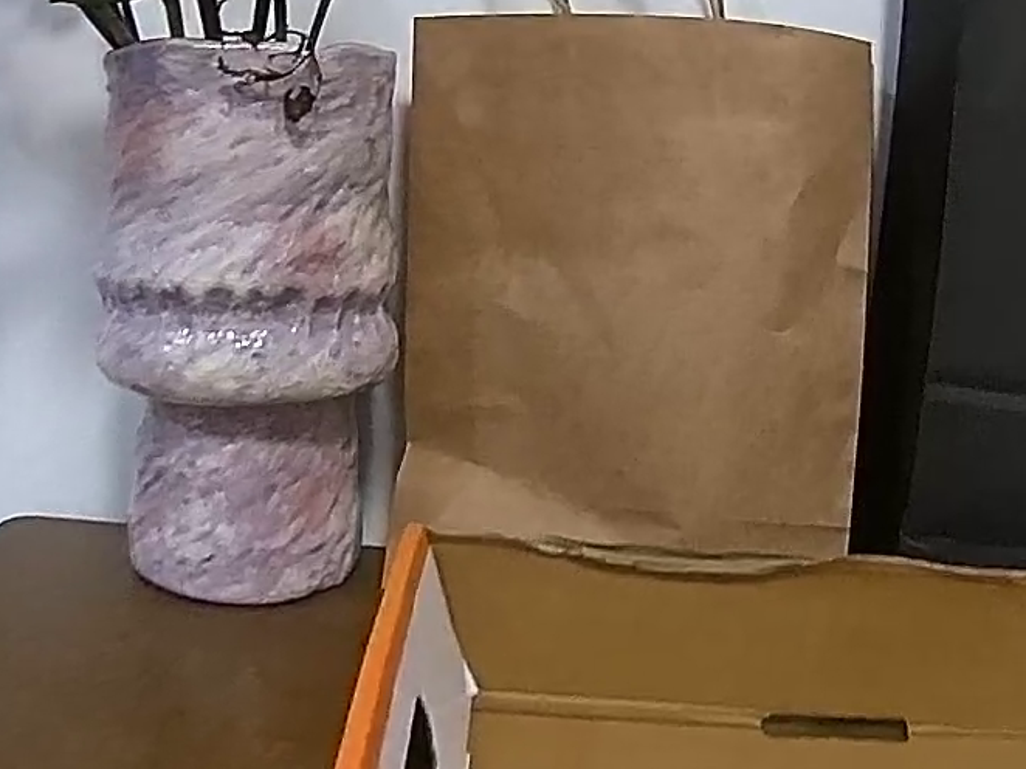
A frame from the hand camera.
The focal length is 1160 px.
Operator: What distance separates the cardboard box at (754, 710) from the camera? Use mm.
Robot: 433 millimetres
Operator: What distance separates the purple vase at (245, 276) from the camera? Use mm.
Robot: 451 millimetres
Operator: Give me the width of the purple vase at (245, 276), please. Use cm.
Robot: 12.7 centimetres
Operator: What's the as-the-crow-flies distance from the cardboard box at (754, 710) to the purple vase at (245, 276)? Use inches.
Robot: 10.4 inches
